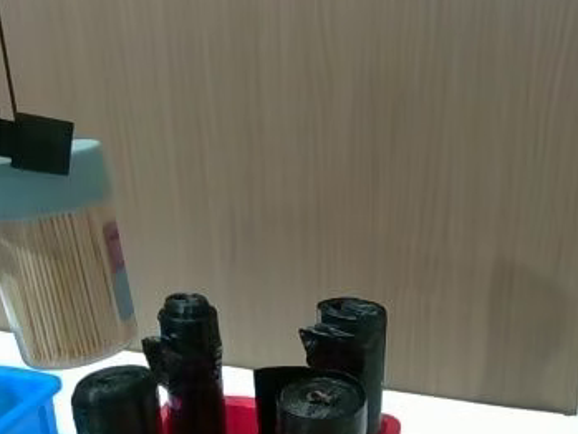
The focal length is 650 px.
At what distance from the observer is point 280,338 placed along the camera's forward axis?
26.13 inches

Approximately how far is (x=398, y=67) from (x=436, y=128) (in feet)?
0.196

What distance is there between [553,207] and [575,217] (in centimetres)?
1.9

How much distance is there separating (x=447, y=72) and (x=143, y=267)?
36.6 centimetres

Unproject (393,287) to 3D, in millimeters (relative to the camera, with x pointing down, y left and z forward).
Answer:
(66, -98, 606)

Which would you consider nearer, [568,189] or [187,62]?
[568,189]

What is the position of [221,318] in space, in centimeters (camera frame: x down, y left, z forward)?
(10.8, 7.1, 68.2)

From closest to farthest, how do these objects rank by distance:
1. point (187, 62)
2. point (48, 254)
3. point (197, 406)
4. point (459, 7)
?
1. point (48, 254)
2. point (197, 406)
3. point (459, 7)
4. point (187, 62)

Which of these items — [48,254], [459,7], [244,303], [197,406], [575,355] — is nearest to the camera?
[48,254]

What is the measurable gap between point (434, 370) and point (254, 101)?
11.98 inches

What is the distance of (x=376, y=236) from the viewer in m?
0.599

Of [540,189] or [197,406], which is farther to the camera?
[540,189]

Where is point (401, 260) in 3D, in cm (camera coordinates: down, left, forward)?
(4.1, -10.4, 59.7)

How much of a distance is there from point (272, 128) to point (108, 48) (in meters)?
0.179

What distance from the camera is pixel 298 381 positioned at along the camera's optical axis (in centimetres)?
33.1

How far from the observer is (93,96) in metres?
0.663

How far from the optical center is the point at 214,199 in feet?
2.122

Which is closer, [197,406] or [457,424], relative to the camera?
[197,406]

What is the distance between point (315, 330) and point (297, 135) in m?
0.238

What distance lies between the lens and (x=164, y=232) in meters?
0.676

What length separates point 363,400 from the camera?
0.312m

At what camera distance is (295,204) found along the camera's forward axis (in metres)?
0.618

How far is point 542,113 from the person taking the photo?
52.4 cm
